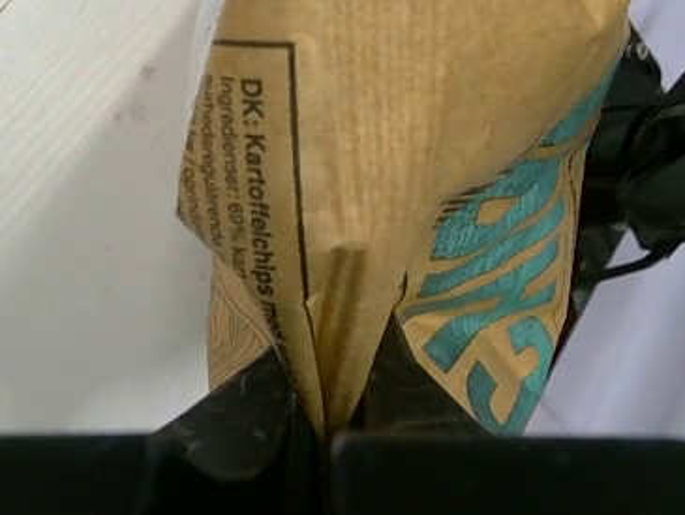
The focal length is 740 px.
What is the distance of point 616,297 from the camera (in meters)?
0.445

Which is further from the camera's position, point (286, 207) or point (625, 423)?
point (625, 423)

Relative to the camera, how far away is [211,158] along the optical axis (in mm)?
85

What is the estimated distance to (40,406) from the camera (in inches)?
10.63

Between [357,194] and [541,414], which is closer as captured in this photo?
[357,194]

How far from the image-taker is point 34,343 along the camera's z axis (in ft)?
0.876

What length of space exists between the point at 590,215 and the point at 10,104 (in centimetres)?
25.9

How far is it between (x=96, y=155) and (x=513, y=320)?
0.169 metres

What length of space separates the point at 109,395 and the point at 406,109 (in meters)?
0.234

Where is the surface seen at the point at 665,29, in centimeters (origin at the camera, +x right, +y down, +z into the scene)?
(20.0, -14.1, 44.1)

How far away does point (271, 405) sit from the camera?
0.298 feet

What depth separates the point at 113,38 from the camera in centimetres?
27.1

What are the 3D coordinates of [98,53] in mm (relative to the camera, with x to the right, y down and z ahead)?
(-88, -74, 269)

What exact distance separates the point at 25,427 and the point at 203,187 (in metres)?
0.216

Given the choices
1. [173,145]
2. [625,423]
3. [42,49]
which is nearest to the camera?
[42,49]

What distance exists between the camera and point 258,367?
0.343 ft

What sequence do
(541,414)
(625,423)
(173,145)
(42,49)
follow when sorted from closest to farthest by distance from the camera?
(42,49), (173,145), (541,414), (625,423)

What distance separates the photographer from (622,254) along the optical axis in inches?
17.55

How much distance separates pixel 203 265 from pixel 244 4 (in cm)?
23.0

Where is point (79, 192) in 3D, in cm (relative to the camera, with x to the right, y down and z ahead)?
(-9.5, -2.4, 27.0)

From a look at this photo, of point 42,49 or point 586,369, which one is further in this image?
point 586,369

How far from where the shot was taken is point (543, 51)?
0.324 ft

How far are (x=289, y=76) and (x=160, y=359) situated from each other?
9.18 inches
